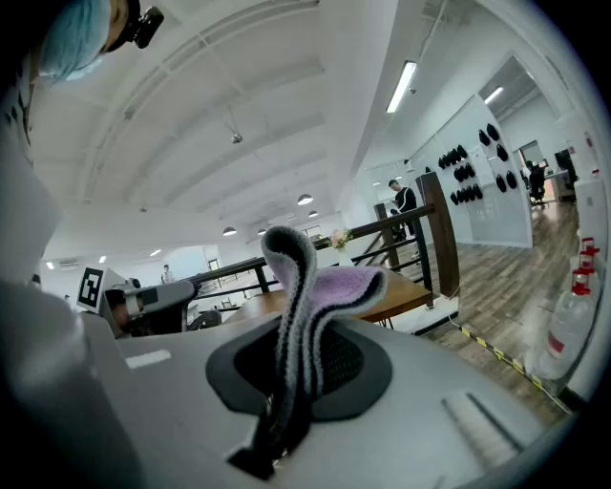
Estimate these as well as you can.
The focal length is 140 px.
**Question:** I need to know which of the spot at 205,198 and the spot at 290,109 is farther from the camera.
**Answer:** spot at 205,198

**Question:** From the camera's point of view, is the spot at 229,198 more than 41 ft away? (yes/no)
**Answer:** No.

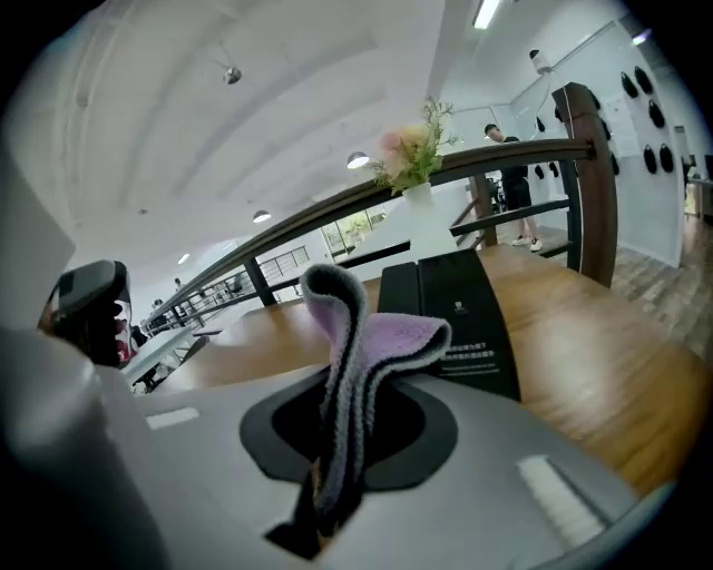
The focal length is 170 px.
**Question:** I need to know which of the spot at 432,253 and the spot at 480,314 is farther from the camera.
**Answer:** spot at 432,253

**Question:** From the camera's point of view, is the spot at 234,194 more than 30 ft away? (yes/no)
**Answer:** No.

